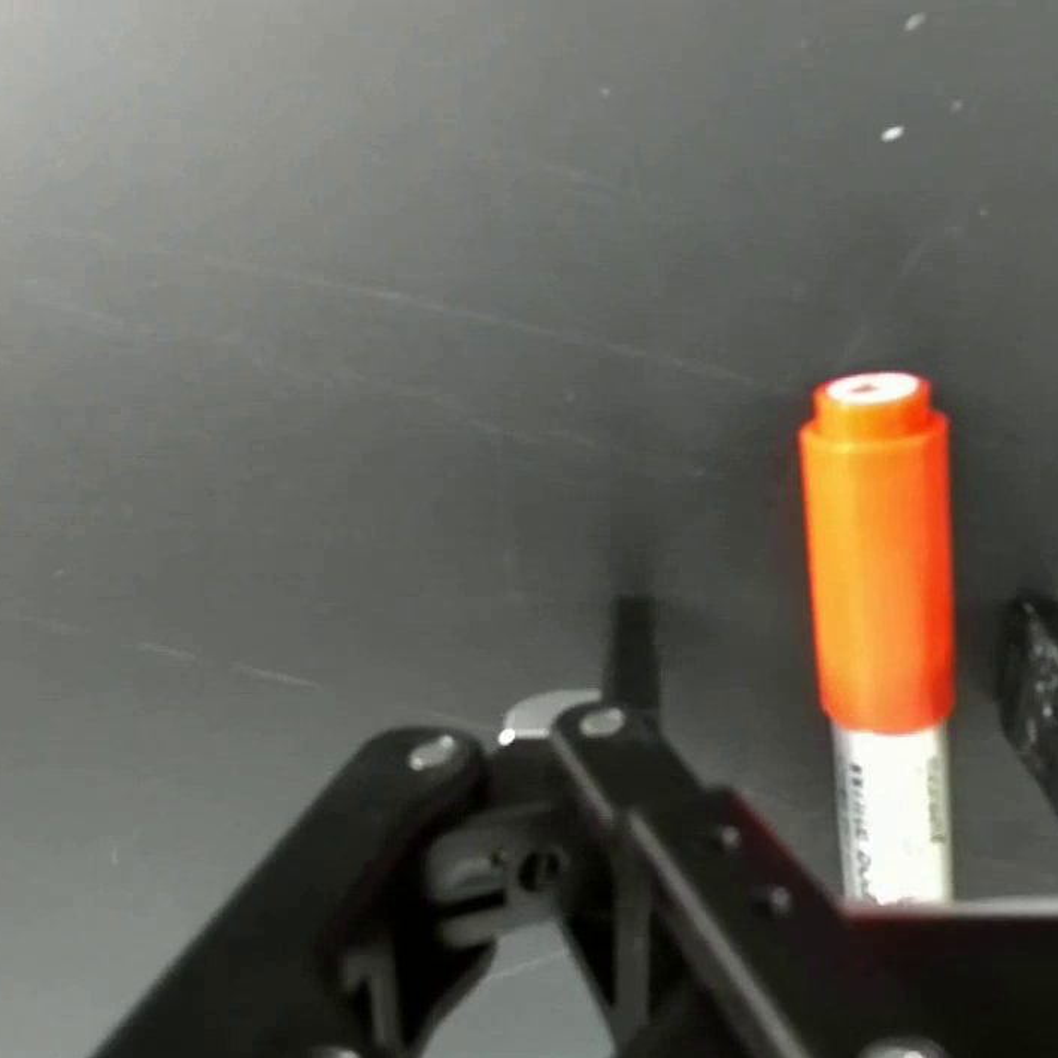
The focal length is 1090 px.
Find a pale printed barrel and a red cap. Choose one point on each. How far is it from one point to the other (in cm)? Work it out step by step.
Pale printed barrel: pixel (896, 814), depth ≈ 16.4 cm
Red cap: pixel (878, 552), depth ≈ 14.7 cm
Difference in the image plane ≈ 4.0 cm
Depth difference = 16.4 − 14.7 = 1.7 cm
Straight-line distance = √(difference in the image plane² + depth difference²) = √(4.0² + 1.7²) = 4.3 cm
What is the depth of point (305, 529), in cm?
17.0
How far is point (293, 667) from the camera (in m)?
0.179
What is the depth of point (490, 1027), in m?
0.205
